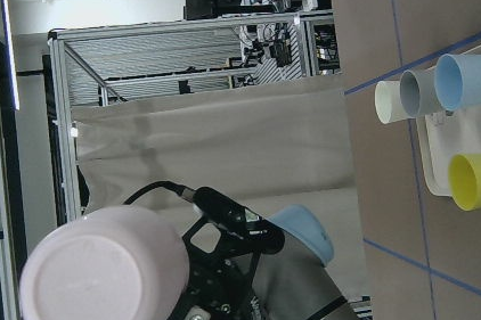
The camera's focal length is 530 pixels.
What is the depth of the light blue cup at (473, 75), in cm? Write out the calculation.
Physical span ≈ 6.5 cm
Opposite edges: (473, 55), (473, 105)
Apparent span = 105 − 55 = 50 px
Depth = focal length × physical span / apparent span = 530 × 6.5 / 50 = 68.9 cm
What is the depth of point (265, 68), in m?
2.790
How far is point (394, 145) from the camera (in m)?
1.126
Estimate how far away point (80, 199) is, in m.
2.044
